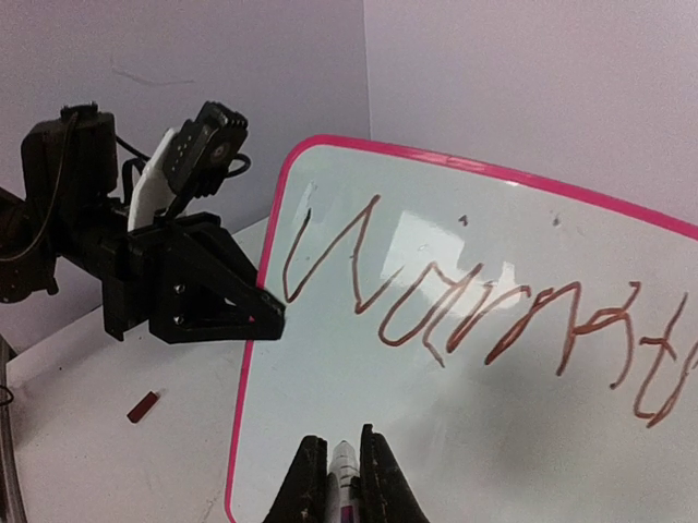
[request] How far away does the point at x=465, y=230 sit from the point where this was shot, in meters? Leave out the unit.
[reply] 0.160
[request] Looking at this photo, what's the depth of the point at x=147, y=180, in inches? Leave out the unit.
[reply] 7.6
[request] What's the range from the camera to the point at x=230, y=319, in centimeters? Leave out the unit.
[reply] 21.4
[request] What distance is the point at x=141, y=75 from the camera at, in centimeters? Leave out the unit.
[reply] 40.0
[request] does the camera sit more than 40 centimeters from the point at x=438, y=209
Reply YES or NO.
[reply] NO
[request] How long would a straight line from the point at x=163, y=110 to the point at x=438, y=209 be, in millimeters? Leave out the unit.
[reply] 439
